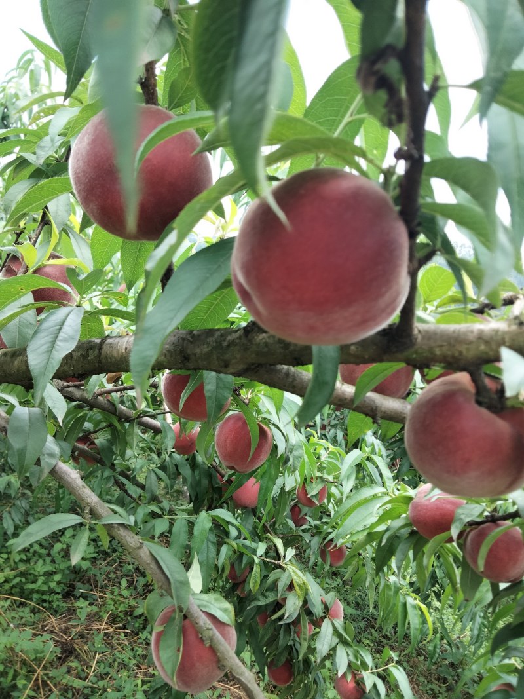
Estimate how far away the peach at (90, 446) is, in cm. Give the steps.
Endpoints: (88, 436), (88, 465)
Real size ≈ 8.8 cm
Size in pixels = 465 - 436 = 29 px
Focal length ≈ 500 px
Depth = focal length × real size / size in pixels = 500 × 8.8 / 29 = 151.7 cm
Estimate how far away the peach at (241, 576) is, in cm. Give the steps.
Endpoints: (227, 574), (248, 574)
Real size ≈ 6.2 cm
Size in pixels = 248 - 227 = 21 px
Depth = focal length × real size / size in pixels = 500 × 6.2 / 21 = 147.6 cm
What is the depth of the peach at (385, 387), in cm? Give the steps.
Endpoints: (339, 374), (413, 379)
Real size ≈ 9.0 cm
Size in pixels = √((413 - 339)² + (379 - 374)²) = 74 px
Depth = focal length × real size / size in pixels = 500 × 9.0 / 74 = 60.8 cm
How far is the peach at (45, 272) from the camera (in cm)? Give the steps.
Endpoints: (1, 276), (61, 257)
Real size ≈ 10.9 cm
Size in pixels = √((61 - 1)² + (276 - 257)²) = 63 px
Depth = focal length × real size / size in pixels = 500 × 10.9 / 63 = 86.5 cm
